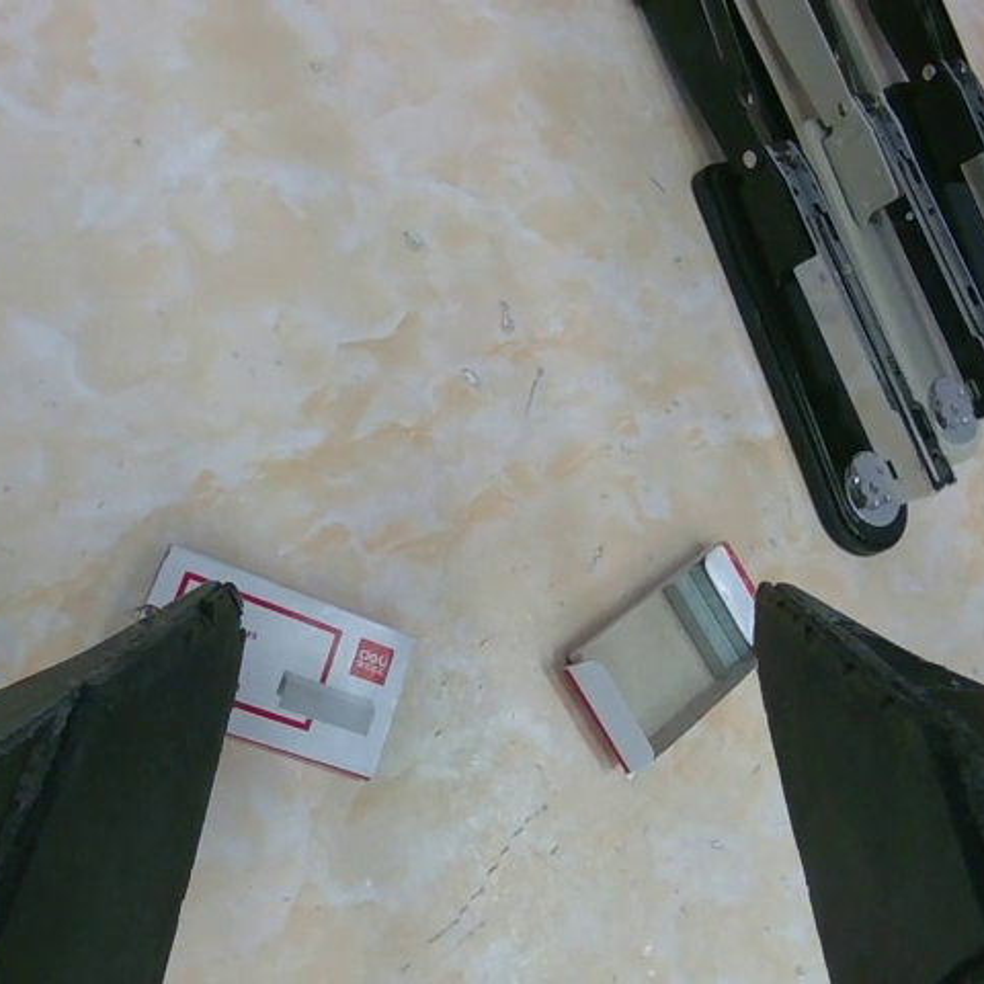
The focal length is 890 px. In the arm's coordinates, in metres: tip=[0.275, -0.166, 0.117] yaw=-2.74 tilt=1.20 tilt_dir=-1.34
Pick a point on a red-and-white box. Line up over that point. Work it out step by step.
Red-and-white box: at (326, 661)
Where the gripper would land: (355, 663)
Gap right in the picture ≈ -0.008 m
Gap up in the picture ≈ 0.000 m
Picture right, in the arm's axes = (cos(yaw), sin(yaw)) = (cos(-2.74), sin(-2.74)) = (-0.920, -0.391)
Picture up, in the arm's axes = (-sin(yaw), cos(yaw)) = (0.391, -0.920)
Move = gap right × picture right + gap up × picture up = -0.008 × (-0.920, -0.391) + 0.000 × (0.391, -0.920) = (0.007, 0.003) m
Target = tip + move = (0.275, -0.166) + (0.007, 0.003) = (0.282, -0.163) m
Distance to move = √(0.007² + 0.003²) = 0.008 m
Lined up before the move (within 0.02 m)? 0.008 < 0.02, so yes
